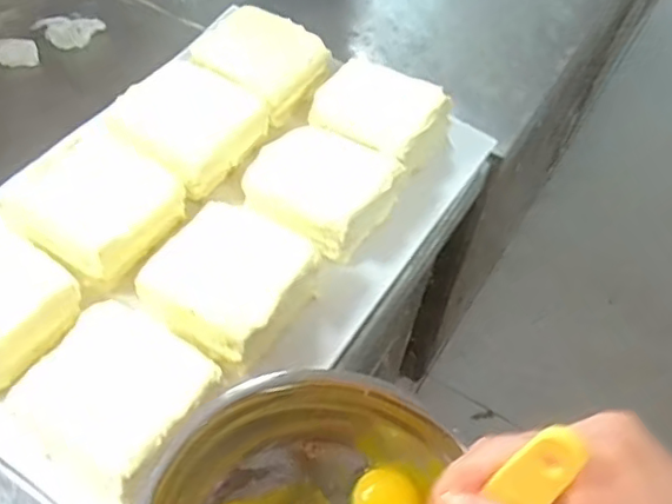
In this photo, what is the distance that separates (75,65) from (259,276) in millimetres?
434

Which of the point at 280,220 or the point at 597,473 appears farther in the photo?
the point at 280,220

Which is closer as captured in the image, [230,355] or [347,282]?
[230,355]

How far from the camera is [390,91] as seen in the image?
737 millimetres

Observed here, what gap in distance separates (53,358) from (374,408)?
0.302m

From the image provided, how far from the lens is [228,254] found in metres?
0.620

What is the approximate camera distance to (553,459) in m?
0.218

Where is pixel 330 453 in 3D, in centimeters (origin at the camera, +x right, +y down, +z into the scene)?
(-0.4, 11.8, 40.9)

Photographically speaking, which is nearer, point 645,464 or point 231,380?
point 645,464

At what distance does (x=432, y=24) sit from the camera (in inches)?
37.17

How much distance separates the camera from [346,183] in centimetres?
67.8

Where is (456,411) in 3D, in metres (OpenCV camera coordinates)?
(0.239, 0.318, 1.395)

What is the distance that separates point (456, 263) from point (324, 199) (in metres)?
0.400

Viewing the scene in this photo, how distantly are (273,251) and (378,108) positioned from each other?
0.211 metres

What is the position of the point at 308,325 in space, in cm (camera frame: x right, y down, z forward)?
(-2.5, 6.7, 63.7)

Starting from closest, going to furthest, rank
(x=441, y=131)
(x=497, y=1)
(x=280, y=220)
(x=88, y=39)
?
(x=280, y=220) < (x=441, y=131) < (x=88, y=39) < (x=497, y=1)

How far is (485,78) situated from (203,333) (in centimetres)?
51.3

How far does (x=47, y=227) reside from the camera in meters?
0.628

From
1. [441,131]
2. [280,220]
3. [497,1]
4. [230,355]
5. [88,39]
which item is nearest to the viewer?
[230,355]

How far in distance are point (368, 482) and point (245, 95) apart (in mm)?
457

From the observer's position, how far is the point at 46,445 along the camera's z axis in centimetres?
53.3

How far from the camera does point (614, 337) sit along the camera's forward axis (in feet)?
5.337

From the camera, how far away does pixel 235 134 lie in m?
0.708
